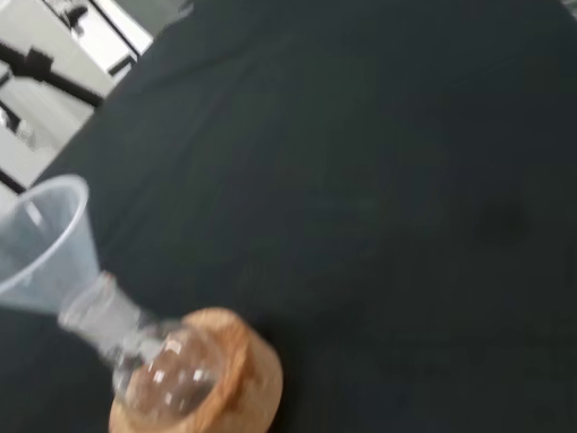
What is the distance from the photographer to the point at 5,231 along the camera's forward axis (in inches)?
11.74

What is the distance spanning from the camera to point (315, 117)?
1.603ft

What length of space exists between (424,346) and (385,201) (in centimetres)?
10.6

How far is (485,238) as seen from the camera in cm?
31.3

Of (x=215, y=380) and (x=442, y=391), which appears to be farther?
(x=215, y=380)

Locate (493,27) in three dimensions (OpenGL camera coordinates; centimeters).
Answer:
(12.9, 11.9, -43.5)

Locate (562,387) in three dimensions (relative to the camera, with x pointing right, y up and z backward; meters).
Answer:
(0.097, -0.060, -0.243)

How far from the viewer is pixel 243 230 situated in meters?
0.438

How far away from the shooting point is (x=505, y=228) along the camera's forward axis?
31.1cm

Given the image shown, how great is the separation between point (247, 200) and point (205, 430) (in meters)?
0.199

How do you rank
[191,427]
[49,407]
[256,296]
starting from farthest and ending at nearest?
[49,407], [256,296], [191,427]

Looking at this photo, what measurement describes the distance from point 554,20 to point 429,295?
7.77 inches

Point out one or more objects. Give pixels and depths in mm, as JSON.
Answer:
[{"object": "funnel", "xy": [27, 248], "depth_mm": 294}]

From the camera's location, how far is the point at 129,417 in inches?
12.32

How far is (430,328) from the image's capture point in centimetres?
29.5

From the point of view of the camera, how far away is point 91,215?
59.6cm

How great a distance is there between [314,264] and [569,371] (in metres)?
0.156

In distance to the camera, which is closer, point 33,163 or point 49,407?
point 49,407
